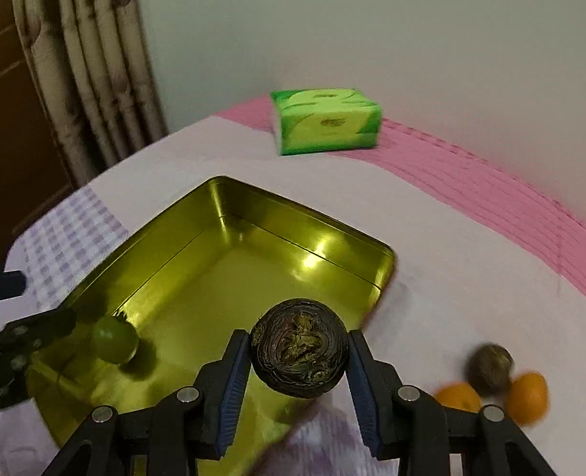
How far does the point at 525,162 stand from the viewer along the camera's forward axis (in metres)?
0.314

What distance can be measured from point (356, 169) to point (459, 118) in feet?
0.645

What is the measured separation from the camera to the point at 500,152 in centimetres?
33.9

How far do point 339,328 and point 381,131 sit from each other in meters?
0.385

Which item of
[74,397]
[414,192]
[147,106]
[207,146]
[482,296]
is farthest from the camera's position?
[147,106]

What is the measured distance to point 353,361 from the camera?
97 millimetres

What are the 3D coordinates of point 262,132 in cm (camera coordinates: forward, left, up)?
(42.1, 4.6, 15.8)

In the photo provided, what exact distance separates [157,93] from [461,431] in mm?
1225

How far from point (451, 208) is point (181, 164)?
1.112ft

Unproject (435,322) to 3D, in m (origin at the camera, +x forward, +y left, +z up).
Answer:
(0.198, -0.108, -0.063)

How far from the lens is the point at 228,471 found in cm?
13.2

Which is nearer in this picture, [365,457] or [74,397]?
[365,457]

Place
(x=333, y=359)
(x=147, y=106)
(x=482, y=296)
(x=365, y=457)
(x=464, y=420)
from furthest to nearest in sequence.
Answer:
(x=147, y=106) > (x=482, y=296) > (x=365, y=457) > (x=333, y=359) > (x=464, y=420)

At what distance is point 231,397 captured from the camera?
0.080m

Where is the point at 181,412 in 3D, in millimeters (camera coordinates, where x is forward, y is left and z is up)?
(66, 31, -47)

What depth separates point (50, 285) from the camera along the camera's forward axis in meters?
0.236

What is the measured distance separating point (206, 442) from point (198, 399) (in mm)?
15

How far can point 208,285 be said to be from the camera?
231mm

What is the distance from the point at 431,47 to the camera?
1.059 ft

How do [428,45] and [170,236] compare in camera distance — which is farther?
[428,45]

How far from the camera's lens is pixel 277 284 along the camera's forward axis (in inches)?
9.05

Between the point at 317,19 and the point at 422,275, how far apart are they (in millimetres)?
457

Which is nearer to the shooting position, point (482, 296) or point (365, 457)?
point (365, 457)
